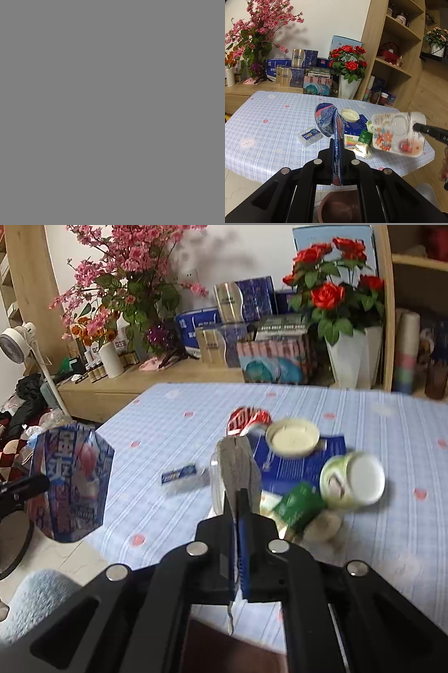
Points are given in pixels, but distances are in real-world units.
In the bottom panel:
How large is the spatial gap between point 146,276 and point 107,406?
27.51 inches

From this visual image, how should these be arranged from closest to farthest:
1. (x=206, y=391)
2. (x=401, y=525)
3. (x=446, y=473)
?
(x=401, y=525)
(x=446, y=473)
(x=206, y=391)

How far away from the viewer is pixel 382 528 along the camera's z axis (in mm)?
294

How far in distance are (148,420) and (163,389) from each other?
0.648ft

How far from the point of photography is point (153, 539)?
14.75 inches

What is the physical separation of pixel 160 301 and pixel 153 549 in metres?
1.181

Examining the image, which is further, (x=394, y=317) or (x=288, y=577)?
(x=394, y=317)

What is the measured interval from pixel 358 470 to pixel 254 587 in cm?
29.0

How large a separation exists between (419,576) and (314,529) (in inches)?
6.58

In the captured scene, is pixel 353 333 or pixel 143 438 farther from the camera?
pixel 143 438

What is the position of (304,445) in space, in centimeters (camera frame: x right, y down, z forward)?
(13.4, -0.5, 40.8)

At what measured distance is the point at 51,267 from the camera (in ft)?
4.249

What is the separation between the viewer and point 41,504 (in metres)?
0.197

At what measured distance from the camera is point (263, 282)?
27.72 inches

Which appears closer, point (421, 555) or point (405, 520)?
point (421, 555)

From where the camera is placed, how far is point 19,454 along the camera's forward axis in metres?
1.322

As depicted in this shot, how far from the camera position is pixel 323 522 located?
0.991 ft

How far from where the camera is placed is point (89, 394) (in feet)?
4.231

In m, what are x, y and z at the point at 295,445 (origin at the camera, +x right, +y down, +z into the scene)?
(0.120, -0.005, 0.412)

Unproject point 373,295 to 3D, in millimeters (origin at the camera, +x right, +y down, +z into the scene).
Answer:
(353, -361, 438)

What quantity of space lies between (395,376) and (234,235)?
82.1 cm

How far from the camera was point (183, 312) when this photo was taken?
42.25 inches

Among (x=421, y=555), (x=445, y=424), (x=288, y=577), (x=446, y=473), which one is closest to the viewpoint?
(x=288, y=577)
